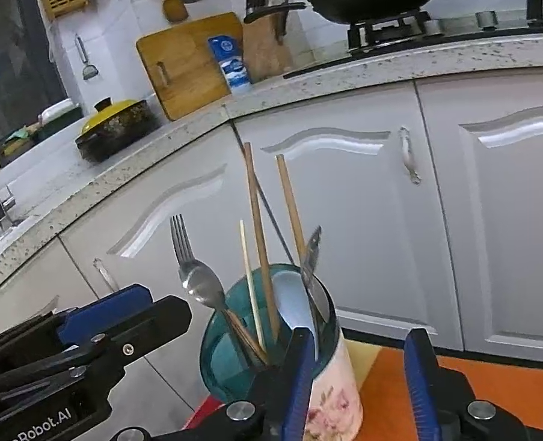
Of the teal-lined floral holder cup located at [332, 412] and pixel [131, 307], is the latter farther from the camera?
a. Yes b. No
b
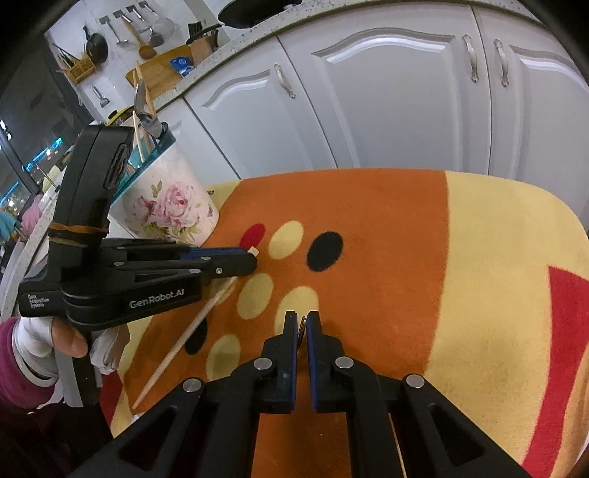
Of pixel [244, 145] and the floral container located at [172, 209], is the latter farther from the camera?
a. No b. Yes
a
